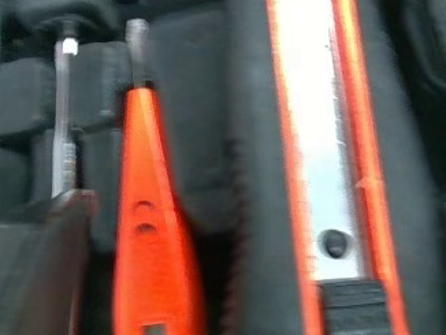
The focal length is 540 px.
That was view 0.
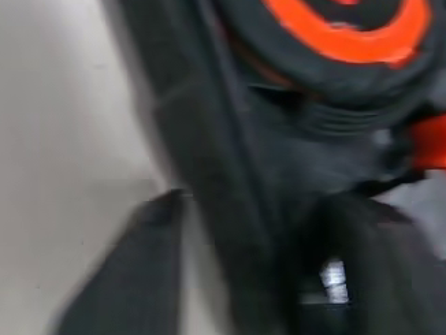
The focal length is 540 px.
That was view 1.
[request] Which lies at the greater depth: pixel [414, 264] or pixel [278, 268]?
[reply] pixel [278, 268]
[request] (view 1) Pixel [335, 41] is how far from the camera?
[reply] about 10.6 centimeters
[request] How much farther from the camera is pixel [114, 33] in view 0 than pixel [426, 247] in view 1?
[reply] 5.1 centimeters
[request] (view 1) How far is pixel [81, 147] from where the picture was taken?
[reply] about 10.9 centimeters
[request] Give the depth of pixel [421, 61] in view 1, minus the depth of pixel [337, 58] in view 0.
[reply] 2.1 centimeters
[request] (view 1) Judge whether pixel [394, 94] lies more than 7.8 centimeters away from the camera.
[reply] yes
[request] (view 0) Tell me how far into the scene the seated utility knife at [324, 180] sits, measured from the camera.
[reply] about 9.3 centimeters
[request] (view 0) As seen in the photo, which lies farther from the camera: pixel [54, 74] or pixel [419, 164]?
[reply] pixel [54, 74]
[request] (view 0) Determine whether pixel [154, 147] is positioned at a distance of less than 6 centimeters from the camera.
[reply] no
